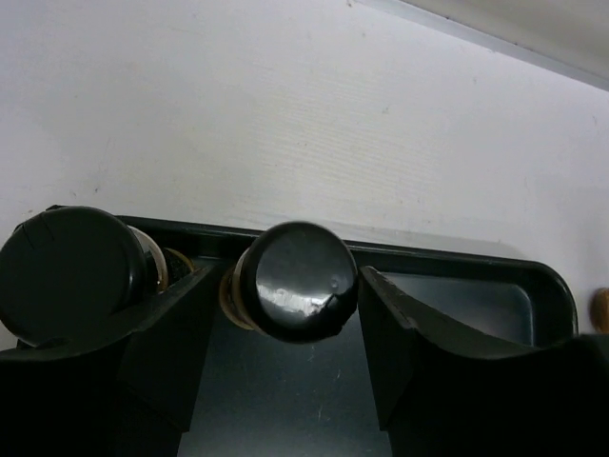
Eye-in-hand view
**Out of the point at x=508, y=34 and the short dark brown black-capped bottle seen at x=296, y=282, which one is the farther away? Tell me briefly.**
The point at x=508, y=34 is farther.

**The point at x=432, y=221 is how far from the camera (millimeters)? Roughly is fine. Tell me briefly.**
Roughly 267 mm from the viewpoint.

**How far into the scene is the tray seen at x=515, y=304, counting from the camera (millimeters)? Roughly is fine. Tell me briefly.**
Its depth is about 279 mm.

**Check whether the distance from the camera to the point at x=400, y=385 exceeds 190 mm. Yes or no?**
no

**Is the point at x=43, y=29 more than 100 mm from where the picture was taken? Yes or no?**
yes

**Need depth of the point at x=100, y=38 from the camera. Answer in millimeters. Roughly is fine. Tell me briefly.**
Approximately 215 mm.

